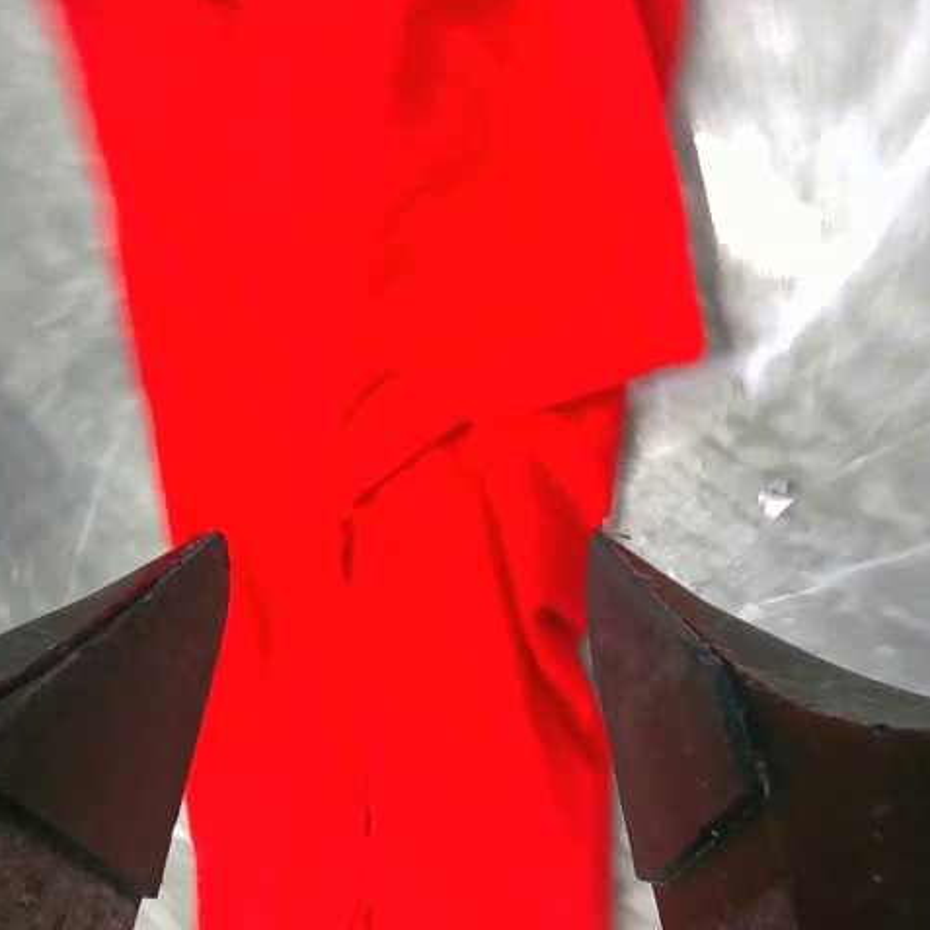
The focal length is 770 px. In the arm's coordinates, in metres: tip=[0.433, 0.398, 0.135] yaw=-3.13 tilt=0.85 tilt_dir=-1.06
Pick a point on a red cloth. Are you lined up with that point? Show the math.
Red cloth: at (404, 238)
Spot straight below the gripper: (570, 473)
Error right in the image ≈ -0.053 m
Error up in the image ≈ 0.072 m
Image right, in the arm's axes = (cos(yaw), sin(yaw)) = (cos(-3.13), sin(-3.13)) = (-1.000, -0.012)
Image up, in the arm's axes = (-sin(yaw), cos(yaw)) = (0.012, -1.000)
Move = error right * image right + error up * image up = -0.053 * (-1.000, -0.012) + 0.072 * (0.012, -1.000) = (0.054, -0.071) m
Goal = tip + move = (0.433, 0.398) + (0.054, -0.071) = (0.487, 0.327) m
Distance to move = sqrt(0.054^2 + (-0.071)^2) = 0.089 m
Lined up (within 0.02 m)? 0.089 >= 0.02, so no
